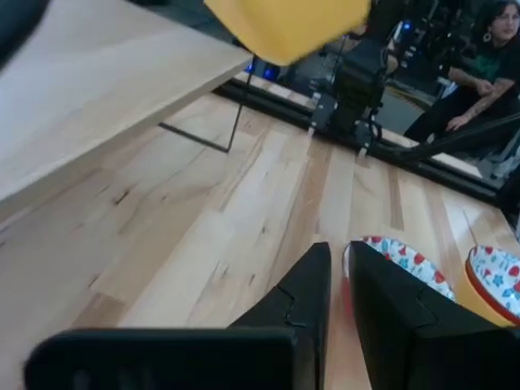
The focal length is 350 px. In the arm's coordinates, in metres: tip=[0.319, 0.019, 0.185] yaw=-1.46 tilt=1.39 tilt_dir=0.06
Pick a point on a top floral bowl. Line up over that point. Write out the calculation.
Top floral bowl: at (510, 286)
Where the gripper would land: below the image
Gap right in the image ≈ 0.304 m
Gap up in the image ≈ 0.240 m
Image right, in the arm's axes = (cos(yaw), sin(yaw)) = (cos(-1.46), sin(-1.46)) = (0.111, -0.994)
Image up, in the arm's axes = (-sin(yaw), cos(yaw)) = (0.994, 0.111)
Move = gap right × image right + gap up × image up = 0.304 × (0.111, -0.994) + 0.240 × (0.994, 0.111) = (0.272, -0.276) m
Goal = tip + move = (0.319, 0.019) + (0.272, -0.276) = (0.591, -0.257) m
Length of the move = √(0.272² + (-0.276)²) = 0.388 m
Lined up already (within 0.02 m)? 0.388 ≥ 0.02, so no
